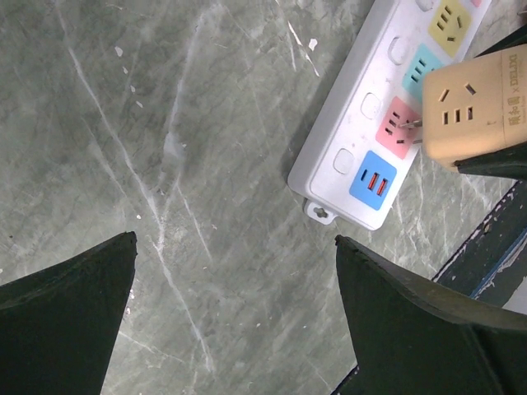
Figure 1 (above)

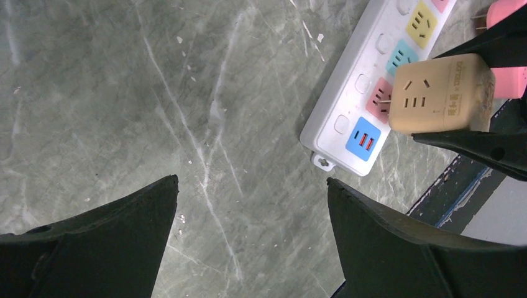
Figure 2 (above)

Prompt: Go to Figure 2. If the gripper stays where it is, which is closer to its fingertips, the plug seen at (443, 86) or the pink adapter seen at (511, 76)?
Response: The plug

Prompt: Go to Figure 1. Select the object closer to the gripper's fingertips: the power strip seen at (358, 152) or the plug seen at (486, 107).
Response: The power strip

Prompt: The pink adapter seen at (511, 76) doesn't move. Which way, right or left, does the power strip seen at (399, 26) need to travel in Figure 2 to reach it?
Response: Right

